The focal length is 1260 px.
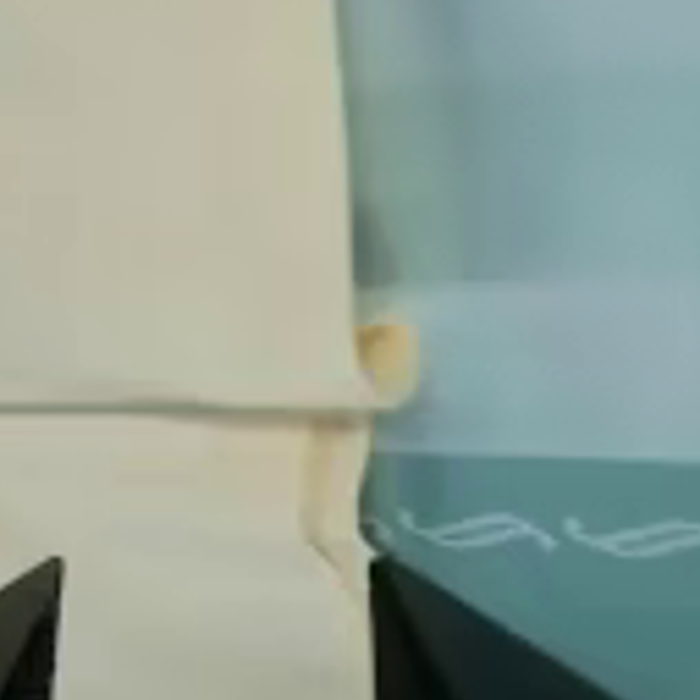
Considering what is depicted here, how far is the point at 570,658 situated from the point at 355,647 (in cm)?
5.2

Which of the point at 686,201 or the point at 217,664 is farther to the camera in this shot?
the point at 217,664

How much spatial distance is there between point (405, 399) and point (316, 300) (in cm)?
3.0

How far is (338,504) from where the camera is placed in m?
0.296

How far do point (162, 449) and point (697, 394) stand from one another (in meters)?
0.124

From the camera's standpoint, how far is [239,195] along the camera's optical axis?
0.869 ft

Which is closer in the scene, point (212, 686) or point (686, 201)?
point (686, 201)

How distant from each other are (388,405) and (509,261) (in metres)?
0.045

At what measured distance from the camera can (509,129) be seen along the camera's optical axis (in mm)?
239

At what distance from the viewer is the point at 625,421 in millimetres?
265

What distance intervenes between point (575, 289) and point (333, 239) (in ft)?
0.161

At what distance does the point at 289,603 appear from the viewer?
0.315 m

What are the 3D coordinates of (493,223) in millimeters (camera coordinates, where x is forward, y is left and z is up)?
(251, -28, 25)

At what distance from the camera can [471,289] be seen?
260 mm

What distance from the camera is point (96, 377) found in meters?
0.299

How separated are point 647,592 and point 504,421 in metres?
0.051

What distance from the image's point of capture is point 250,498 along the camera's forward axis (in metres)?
0.304

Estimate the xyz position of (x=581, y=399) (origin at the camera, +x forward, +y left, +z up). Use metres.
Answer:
(0.266, -0.047, -0.010)

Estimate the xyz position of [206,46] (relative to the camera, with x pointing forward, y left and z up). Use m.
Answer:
(0.248, 0.028, 0.060)

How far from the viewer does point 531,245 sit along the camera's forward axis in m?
0.251
